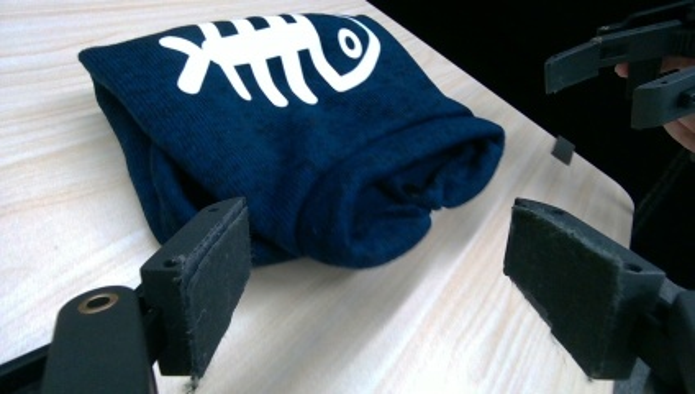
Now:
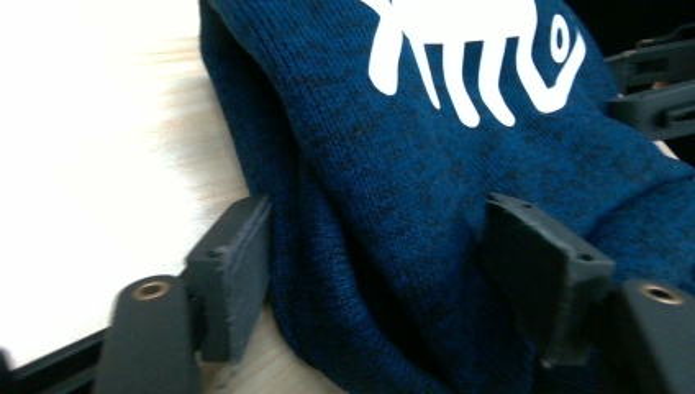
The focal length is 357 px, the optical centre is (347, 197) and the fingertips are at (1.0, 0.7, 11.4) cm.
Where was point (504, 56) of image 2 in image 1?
[301, 62]
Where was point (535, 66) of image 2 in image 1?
[329, 64]
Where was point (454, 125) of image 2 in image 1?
[267, 107]
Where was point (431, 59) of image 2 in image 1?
[242, 74]
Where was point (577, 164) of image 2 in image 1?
[357, 117]
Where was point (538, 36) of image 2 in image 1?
[326, 45]
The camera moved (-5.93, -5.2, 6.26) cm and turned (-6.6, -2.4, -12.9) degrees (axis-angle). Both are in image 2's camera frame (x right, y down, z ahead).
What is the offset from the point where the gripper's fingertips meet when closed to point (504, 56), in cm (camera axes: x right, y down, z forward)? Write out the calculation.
In image 1: (301, 62)
Lens distortion: small
Without the rotation = (301, 62) rotated by (6.6, 2.4, 12.9) degrees = (352, 8)
Shift in x = 352 - 504 = -152 px
Pixels from centre = 352 - 347 = 5 px
Depth = (focal length × move right - pixels from centre × move ahead) / shift = (357 × (-5.93) - 5 × 6.26) / (-152) = (-2117.01 - 31.3) / (-152) = -2148.31 / (-152) = 14.1 cm
Right of the camera = (x - centre x) × depth / focal length = (504 - 347) × 14.1 / 357 = 6.2 cm
Down from the camera = (y - centre y) × depth / focal length = (56 - 197) × 14.1 / 357 = -5.6 cm
From the fingertips = (right, down, depth) - fingertips = (6.2, -5.6, 14.1) - (1.0, 0.7, 11.4) = (5.2, -6.3, 2.7) cm
Is that point where the fingertips would close? no
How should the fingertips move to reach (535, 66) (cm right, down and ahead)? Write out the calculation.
In image 1: (329, 64)
Lens distortion: small
Without the rotation = (329, 64) rotated by (6.6, 2.4, 12.9) degrees = (380, 16)
Shift in x = 380 - 535 = -155 px
Pixels from centre = 380 - 347 = 33 px
Depth = (focal length × move right - pixels from centre × move ahead) / shift = (357 × (-5.93) - 33 × 6.26) / (-155) = (-2117.01 - 206.58) / (-155) = -2323.59 / (-155) = 15.0 cm
Right of the camera = (x - centre x) × depth / focal length = (535 - 347) × 15.0 / 357 = 7.9 cm
Down from the camera = (y - centre y) × depth / focal length = (66 - 197) × 15.0 / 357 = -5.5 cm
From the fingertips = (right, down, depth) - fingertips = (7.9, -5.5, 15.0) - (1.0, 0.7, 11.4) = (6.9, -6.2, 3.6) cm
Is that point where the fingertips would close? no
